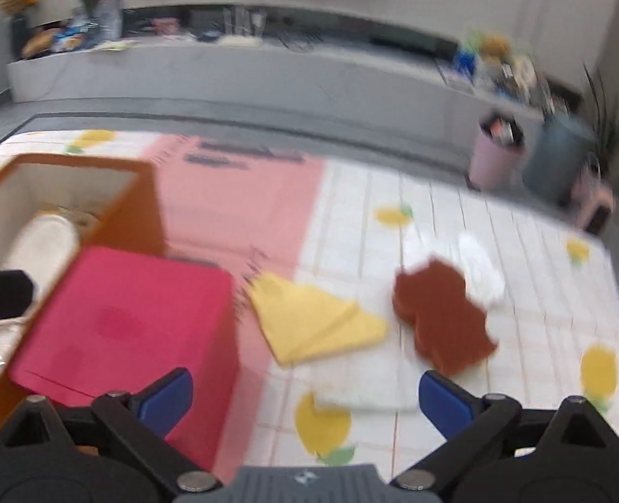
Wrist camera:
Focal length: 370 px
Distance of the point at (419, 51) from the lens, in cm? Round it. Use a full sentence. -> Along the camera's viewing axis, the point at (419, 51) is 159 cm out.
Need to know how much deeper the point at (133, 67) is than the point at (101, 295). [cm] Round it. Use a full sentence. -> Seen from the camera, the point at (133, 67) lies further off than the point at (101, 295) by about 139 cm.
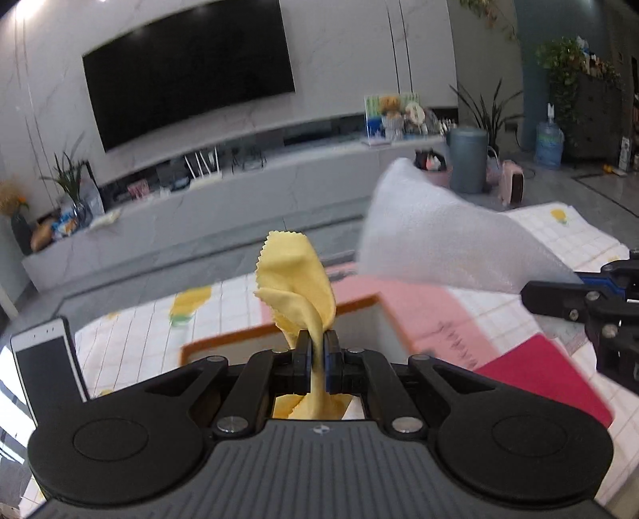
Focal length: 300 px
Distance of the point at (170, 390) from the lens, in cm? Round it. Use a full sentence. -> Along the camera's viewing axis, the point at (170, 390) is 7 cm out.
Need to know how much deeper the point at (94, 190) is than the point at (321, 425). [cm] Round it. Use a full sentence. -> Seen from the camera, the point at (94, 190) lies further off than the point at (321, 425) by about 142 cm.
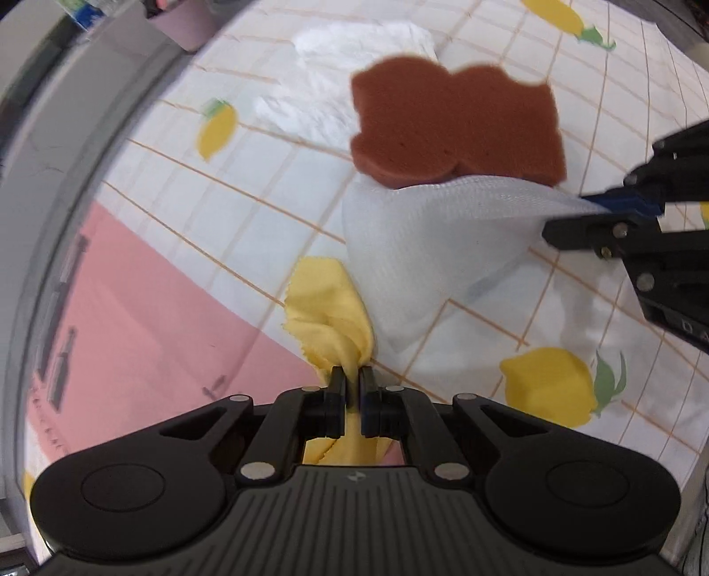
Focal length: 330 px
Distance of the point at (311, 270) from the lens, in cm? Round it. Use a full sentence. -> Along the camera's viewing axis, the point at (311, 270) is 15 cm out.
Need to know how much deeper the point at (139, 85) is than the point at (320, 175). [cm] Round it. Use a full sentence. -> Seen from the camera, the point at (139, 85) lies further off than the point at (320, 175) by about 71 cm.
